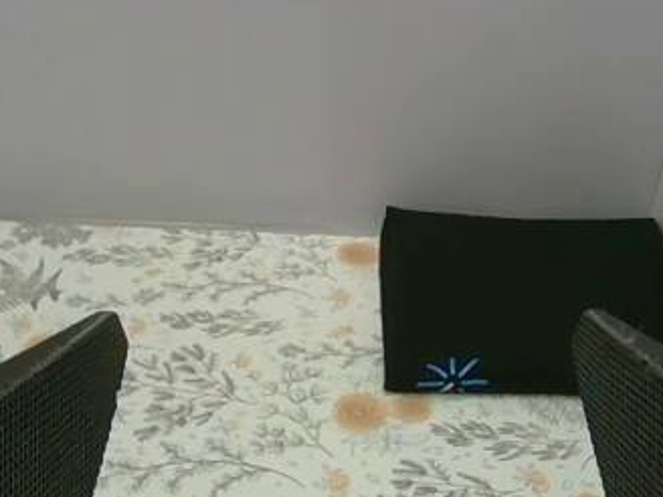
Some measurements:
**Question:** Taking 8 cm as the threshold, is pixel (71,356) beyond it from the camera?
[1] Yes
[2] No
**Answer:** [1]

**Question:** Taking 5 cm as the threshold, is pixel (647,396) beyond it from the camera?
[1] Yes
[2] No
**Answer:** [1]

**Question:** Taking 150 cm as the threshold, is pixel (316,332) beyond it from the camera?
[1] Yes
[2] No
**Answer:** [2]

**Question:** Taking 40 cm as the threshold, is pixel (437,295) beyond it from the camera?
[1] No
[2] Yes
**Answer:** [2]

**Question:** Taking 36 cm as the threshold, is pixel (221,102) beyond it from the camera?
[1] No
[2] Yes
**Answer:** [2]

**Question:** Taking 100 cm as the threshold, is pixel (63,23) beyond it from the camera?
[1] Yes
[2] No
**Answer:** [2]

